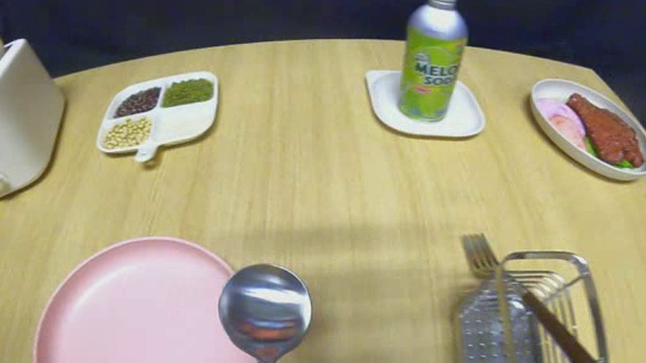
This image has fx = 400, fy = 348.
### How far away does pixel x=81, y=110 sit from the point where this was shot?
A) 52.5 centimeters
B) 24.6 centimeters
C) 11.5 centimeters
A)

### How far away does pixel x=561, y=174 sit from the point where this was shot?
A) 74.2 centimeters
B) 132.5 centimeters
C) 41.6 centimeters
C)

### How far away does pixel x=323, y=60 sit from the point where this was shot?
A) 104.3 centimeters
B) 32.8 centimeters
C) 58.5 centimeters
C)

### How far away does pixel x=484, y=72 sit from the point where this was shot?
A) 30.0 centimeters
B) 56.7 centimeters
B)

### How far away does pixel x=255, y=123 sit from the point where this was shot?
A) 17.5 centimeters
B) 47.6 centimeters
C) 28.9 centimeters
B)

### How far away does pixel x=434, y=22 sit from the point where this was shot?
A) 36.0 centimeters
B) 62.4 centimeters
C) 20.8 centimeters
A)

